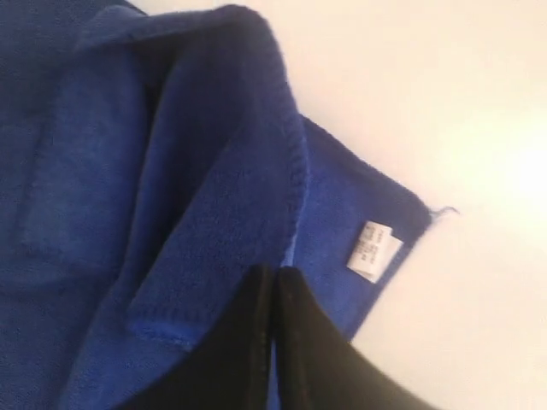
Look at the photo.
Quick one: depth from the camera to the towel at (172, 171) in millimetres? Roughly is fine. 194
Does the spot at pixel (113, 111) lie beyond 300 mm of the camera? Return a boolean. False
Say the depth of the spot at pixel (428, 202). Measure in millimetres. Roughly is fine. 219
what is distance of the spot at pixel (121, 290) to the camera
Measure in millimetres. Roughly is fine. 195
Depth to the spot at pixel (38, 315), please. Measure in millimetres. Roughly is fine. 196
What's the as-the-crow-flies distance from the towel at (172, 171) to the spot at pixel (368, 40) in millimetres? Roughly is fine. 122
